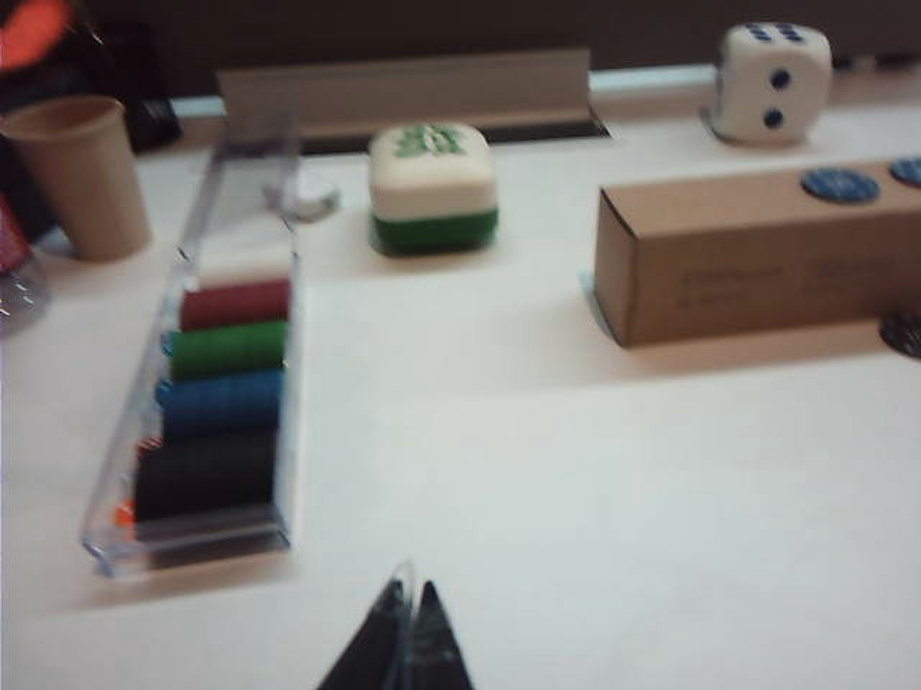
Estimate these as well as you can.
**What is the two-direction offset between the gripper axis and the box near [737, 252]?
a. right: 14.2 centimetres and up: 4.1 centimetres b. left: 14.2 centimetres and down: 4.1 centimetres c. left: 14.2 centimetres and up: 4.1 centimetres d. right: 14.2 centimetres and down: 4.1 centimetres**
d.

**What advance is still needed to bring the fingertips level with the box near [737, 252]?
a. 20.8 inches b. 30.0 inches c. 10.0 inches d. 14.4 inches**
c.

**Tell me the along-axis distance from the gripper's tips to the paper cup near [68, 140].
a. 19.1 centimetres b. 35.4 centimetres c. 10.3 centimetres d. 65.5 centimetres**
b.

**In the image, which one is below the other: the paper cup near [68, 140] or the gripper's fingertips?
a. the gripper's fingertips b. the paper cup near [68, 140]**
a.

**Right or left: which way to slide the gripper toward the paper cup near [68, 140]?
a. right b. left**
b.

